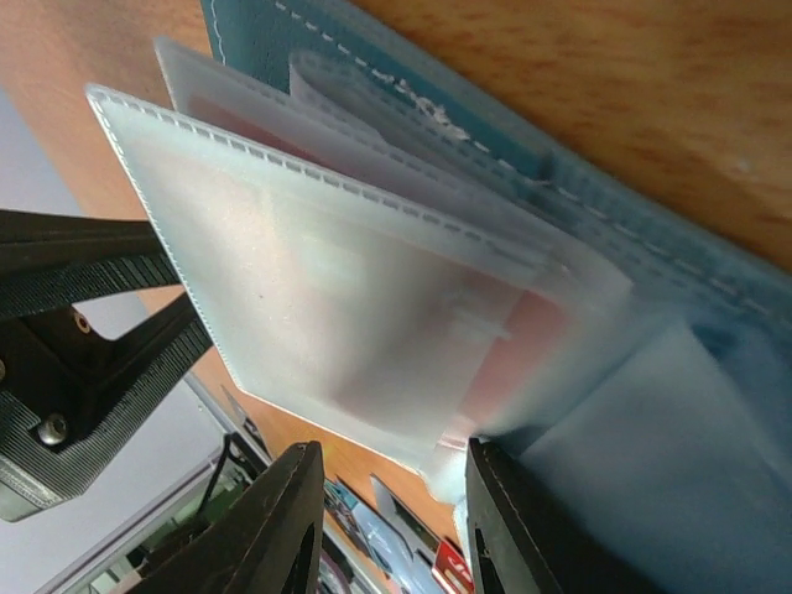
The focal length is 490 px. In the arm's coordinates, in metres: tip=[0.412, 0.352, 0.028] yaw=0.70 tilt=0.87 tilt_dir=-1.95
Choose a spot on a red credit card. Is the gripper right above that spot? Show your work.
Red credit card: at (449, 569)
Spot straight below the gripper: (424, 439)
Offset right in the picture ≈ 0.009 m
Offset up in the picture ≈ -0.103 m
Picture right, in the arm's axes = (cos(yaw), sin(yaw)) = (cos(0.70), sin(0.70)) = (0.765, 0.644)
Picture up, in the arm's axes = (-sin(yaw), cos(yaw)) = (-0.644, 0.765)
Move = offset right · picture right + offset up · picture up = 0.009 · (0.765, 0.644) + (-0.103) · (-0.644, 0.765) = (0.073, -0.073) m
Target = tip + move = (0.412, 0.352) + (0.073, -0.073) = (0.485, 0.279) m
Length of the move = √(0.073² + (-0.073)²) = 0.103 m
Lined up (within 0.02 m)? 0.103 ≥ 0.02, so no
